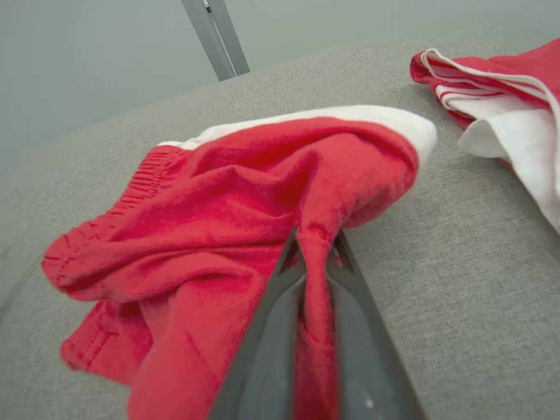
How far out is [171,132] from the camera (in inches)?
11.46

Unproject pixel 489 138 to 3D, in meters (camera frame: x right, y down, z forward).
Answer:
(0.110, -0.038, 0.141)

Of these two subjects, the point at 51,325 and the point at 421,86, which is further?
the point at 421,86

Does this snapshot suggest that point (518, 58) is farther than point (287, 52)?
No

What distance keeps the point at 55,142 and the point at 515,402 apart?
49.9 centimetres

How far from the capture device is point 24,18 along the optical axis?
551mm

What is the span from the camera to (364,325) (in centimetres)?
6.2

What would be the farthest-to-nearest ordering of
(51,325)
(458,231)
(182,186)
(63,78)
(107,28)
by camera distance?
1. (63,78)
2. (107,28)
3. (51,325)
4. (458,231)
5. (182,186)

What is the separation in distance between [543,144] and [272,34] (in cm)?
60.4

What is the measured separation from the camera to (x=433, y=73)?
0.19 meters

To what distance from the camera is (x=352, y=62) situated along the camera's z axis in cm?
29.6

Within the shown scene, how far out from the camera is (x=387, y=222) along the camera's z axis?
6.13 inches

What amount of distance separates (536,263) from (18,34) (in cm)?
85.3

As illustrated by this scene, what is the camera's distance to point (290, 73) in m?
0.32

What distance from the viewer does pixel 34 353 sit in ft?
0.56

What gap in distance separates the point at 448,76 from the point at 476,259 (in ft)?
0.43

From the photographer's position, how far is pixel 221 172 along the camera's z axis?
11.3 centimetres

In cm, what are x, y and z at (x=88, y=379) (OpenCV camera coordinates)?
(-9.7, 8.7, 15.1)

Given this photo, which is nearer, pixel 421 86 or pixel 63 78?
pixel 421 86

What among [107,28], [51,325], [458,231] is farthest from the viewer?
[107,28]

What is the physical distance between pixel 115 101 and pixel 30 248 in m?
0.56

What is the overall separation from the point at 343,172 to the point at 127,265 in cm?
8.6

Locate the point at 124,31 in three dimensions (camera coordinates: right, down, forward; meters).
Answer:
(-0.307, -0.354, 0.581)
